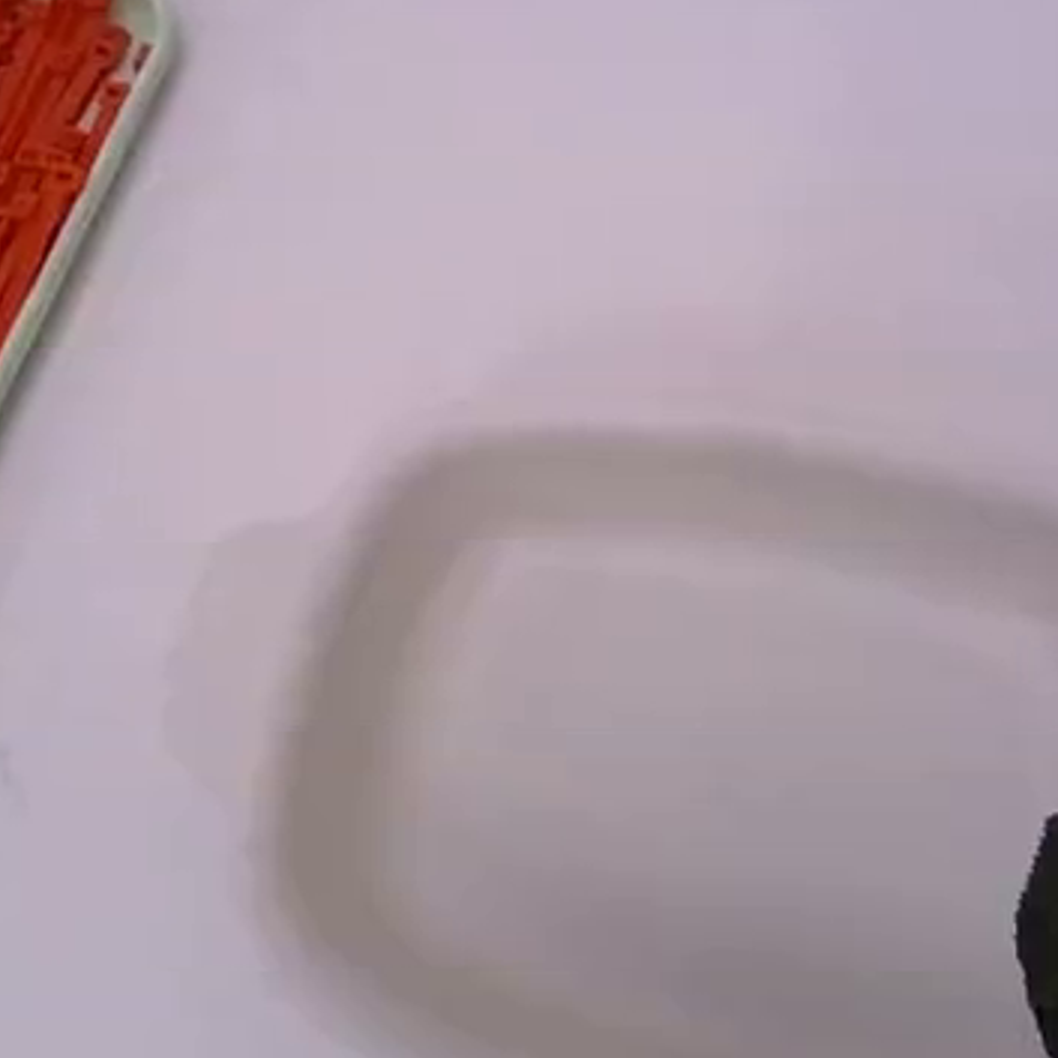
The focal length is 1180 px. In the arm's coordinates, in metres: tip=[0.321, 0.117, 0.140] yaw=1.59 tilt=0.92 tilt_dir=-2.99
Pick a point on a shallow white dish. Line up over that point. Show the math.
Shallow white dish: at (765, 717)
Where the gripper would land: (621, 977)
Error right in the image: about 0.036 m
Error up in the image: about 0.053 m
Image right, in the arm's axes = (cos(yaw), sin(yaw)) = (cos(1.59), sin(1.59)) = (-0.019, 1.000)
Image up, in the arm's axes = (-sin(yaw), cos(yaw)) = (-1.000, -0.019)
Move = error right * image right + error up * image up = 0.036 * (-0.019, 1.000) + 0.053 * (-1.000, -0.019) = (-0.054, 0.035) m
New position = tip + move = (0.321, 0.117) + (-0.054, 0.035) = (0.267, 0.152) m
Length of the move = sqrt((-0.054)^2 + 0.035^2) = 0.064 m
Lined up to begin with (within 0.02 m)? 0.064 >= 0.02, so no
